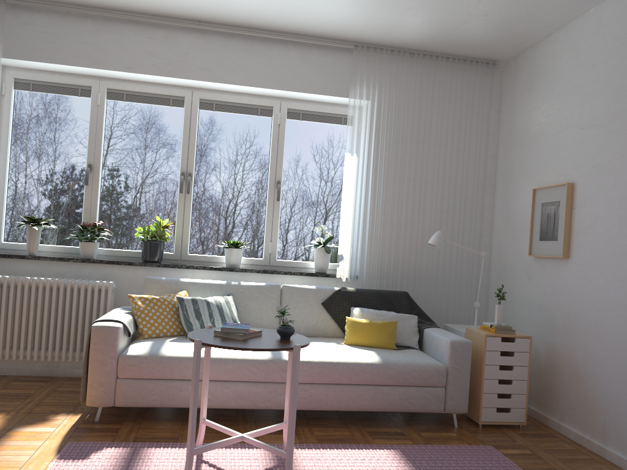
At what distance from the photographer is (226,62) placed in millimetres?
4479

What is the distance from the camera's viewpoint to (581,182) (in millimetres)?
3689

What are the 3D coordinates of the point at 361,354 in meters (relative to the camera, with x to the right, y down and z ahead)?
(0.32, 0.74, 3.63)

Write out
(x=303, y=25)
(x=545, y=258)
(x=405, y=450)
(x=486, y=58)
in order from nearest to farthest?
(x=405, y=450) < (x=545, y=258) < (x=303, y=25) < (x=486, y=58)

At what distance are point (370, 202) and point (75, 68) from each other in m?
2.62

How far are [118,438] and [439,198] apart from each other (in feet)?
10.2

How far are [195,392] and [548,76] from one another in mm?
3497

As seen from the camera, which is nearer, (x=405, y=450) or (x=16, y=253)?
(x=405, y=450)

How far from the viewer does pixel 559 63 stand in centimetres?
403

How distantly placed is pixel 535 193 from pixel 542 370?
4.37 ft

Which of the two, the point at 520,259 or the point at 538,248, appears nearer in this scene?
the point at 538,248

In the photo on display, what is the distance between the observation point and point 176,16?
4.31m

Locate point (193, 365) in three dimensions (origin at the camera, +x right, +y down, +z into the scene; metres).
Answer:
(-0.55, 0.56, 2.50)

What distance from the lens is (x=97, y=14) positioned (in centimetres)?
425

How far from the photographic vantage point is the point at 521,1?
3.67m

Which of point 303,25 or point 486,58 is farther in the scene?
point 486,58

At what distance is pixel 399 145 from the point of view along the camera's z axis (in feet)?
15.3

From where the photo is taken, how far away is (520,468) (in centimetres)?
300

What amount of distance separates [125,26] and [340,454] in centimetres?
361

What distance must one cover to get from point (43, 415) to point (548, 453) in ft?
10.2

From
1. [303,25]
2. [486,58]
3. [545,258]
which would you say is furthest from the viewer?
[486,58]

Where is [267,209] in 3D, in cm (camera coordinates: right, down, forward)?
(-40, -31, 475)

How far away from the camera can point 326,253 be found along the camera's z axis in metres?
4.66
